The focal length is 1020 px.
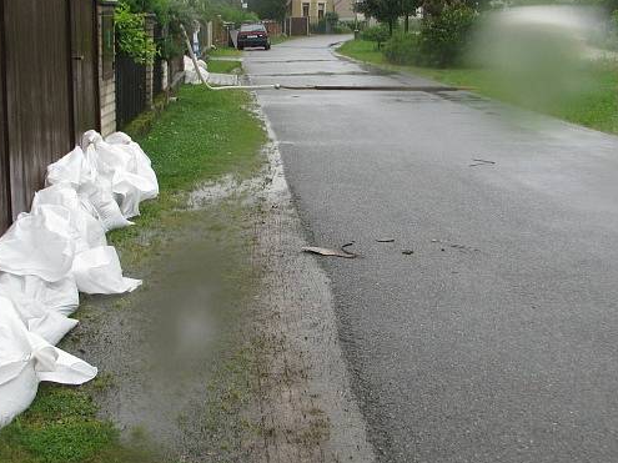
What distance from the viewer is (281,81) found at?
29216 mm

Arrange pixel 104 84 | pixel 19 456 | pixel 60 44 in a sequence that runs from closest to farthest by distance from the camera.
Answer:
1. pixel 19 456
2. pixel 60 44
3. pixel 104 84

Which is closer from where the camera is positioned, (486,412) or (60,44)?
(486,412)

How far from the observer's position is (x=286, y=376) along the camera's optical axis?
518 cm

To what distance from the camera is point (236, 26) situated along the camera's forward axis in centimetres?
6118

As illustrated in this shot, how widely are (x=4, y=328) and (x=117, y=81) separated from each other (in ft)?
27.6

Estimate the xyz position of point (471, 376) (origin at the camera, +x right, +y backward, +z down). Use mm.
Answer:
(816, -5146, 729)

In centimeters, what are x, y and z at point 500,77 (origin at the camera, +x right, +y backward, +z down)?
(411, -2198, -330)

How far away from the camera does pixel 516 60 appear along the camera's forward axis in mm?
19317

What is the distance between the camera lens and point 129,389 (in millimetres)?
4912

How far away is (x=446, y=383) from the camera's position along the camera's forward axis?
5041 mm

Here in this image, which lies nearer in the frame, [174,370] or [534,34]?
[174,370]

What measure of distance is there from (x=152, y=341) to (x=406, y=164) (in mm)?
7444

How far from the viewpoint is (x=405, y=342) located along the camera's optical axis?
5685 mm

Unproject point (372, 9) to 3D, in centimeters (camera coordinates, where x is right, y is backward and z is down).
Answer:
(294, -4704, -1027)

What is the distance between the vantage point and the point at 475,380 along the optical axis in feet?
16.7

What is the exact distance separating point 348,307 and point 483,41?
56.9ft

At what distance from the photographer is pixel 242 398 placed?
485cm

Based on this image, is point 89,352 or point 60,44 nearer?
point 89,352

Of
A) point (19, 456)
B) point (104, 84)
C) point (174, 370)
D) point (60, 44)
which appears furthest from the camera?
point (104, 84)

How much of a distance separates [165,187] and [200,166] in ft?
5.01

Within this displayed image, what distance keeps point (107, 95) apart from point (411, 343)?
6597mm

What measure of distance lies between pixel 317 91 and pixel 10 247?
20157mm
